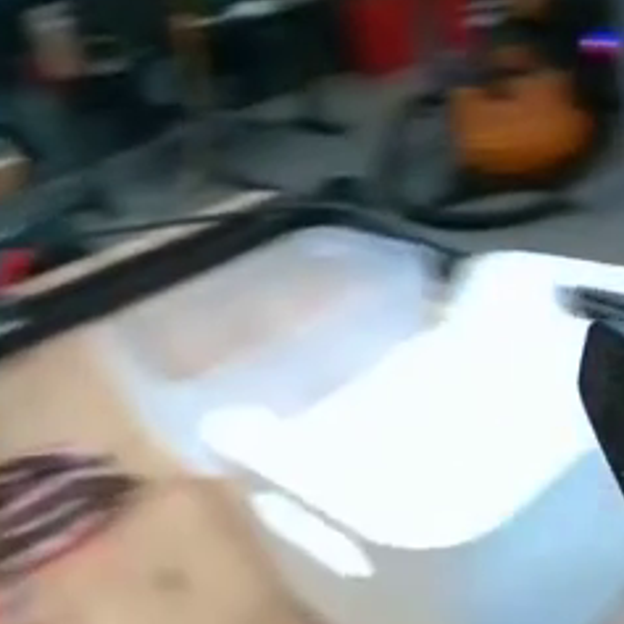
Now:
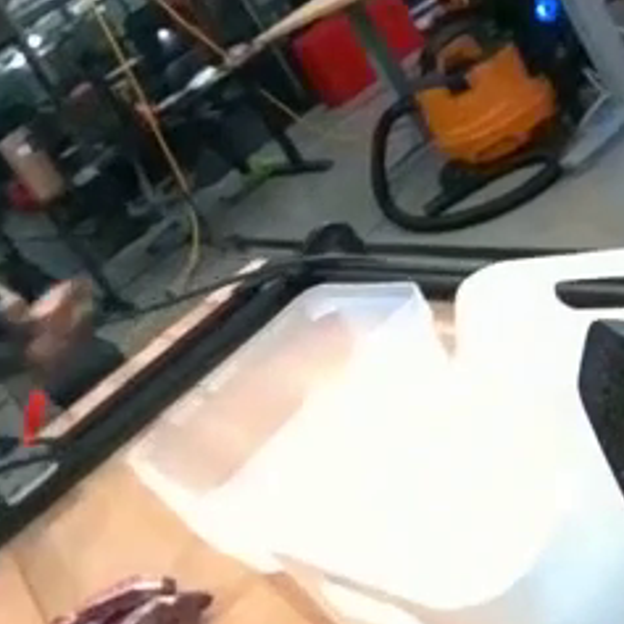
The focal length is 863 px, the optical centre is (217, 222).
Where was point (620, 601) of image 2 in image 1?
[546, 590]
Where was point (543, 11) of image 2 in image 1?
[603, 46]
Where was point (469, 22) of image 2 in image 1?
[527, 34]
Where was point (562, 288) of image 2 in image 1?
[565, 293]
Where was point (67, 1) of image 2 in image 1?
out of view
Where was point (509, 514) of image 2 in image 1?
[454, 486]
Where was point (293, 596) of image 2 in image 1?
[221, 503]
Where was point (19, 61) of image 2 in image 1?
out of view
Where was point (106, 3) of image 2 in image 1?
out of view
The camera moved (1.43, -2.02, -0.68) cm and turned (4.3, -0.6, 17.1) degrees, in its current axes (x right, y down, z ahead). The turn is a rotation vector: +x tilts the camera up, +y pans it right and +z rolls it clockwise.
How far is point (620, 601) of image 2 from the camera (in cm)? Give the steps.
Same point in image 1: (546, 590)
Lens distortion: small
Corrected for the turn = (546, 590) rotated by (-4.3, 0.6, -17.1) degrees = (674, 550)
Parallax in x = 674 − 620 = 54 px
Pixels from centre = 674 − 217 = 457 px
Depth = (focal length × move right − pixels from centre × move ahead) ÷ parallax = (863 × 1.43 − 457 × (-0.68)) ÷ 54 = (1234.09 − (-310.76)) ÷ 54 = 1544.85 ÷ 54 = 28.6 cm
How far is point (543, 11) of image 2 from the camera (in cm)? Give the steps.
Same point in image 1: (603, 46)
Lens distortion: small
Corrected for the turn = (603, 46) rotated by (-4.3, 0.6, -17.1) degrees = (549, 6)
Parallax in x = 549 − 543 = 6 px, too small to triangulate
Depth ≈ 303.4 cm
